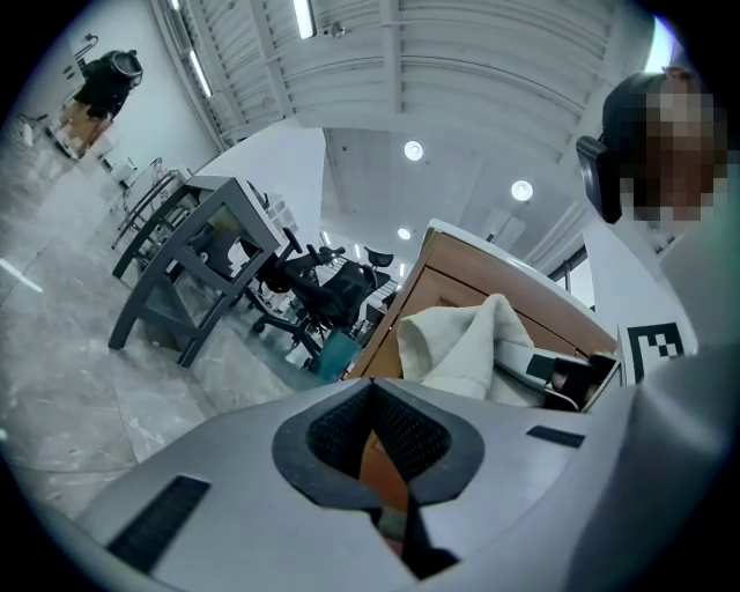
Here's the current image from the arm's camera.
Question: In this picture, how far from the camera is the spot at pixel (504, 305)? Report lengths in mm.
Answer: Estimated at 162 mm.

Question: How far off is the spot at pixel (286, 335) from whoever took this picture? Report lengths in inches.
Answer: The spot at pixel (286, 335) sits about 52.8 in away.

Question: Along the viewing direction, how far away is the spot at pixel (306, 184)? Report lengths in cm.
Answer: Looks like 379.5 cm.

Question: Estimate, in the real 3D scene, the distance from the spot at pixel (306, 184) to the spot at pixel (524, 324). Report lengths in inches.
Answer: Roughly 192.3 in.

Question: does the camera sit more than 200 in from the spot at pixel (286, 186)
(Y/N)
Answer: N

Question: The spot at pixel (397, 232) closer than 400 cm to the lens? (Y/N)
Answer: N

